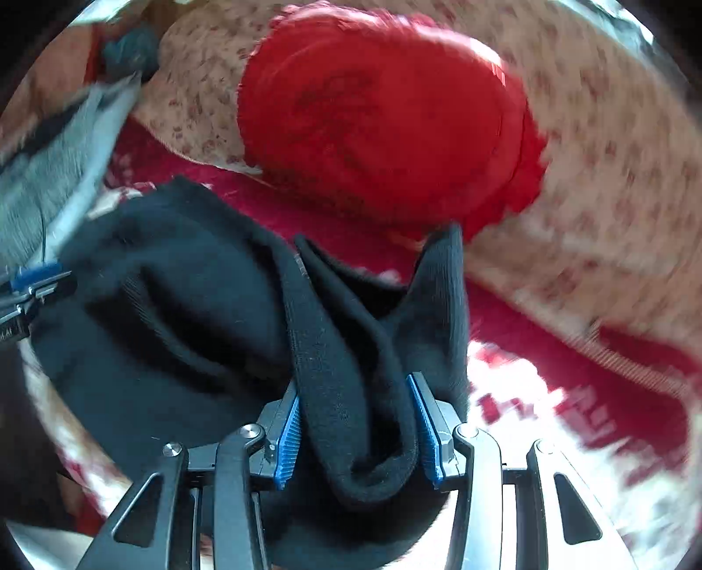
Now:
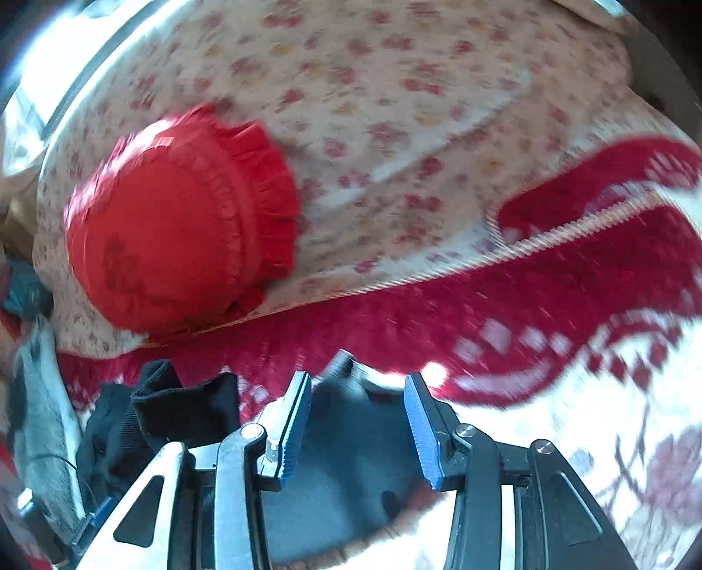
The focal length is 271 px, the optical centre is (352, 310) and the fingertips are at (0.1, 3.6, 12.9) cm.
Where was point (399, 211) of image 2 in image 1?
[555, 272]
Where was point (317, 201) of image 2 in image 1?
[522, 214]
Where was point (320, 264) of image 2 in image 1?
[482, 254]
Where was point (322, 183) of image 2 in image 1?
[534, 207]
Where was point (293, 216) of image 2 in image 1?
[512, 212]
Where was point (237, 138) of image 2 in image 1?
[532, 132]
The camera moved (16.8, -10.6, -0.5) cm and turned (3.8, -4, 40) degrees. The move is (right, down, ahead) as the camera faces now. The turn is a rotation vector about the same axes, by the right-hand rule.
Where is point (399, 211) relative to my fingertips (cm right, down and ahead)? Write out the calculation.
In image 1: (555, 272)
Lens distortion: too large to triangulate
Depth by eye ≈ 32.2 cm
Right of the camera ≈ 5.9 cm
Down from the camera ≈ -12.5 cm
From the fingertips = (right, down, depth) − fingertips = (5.9, -12.5, 32.2) − (0.1, 3.6, 12.9) = (5.8, -16.1, 19.3) cm
Is that point where the fingertips would close? no
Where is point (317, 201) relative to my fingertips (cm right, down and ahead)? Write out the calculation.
In image 1: (522, 214)
Lens distortion: too large to triangulate
Depth by eye ≈ 31.1 cm
Right of the camera ≈ -4.4 cm
Down from the camera ≈ -13.4 cm
From the fingertips = (right, down, depth) − fingertips = (-4.4, -13.4, 31.1) − (0.1, 3.6, 12.9) = (-4.5, -17.0, 18.2) cm
Is that point where the fingertips would close? no
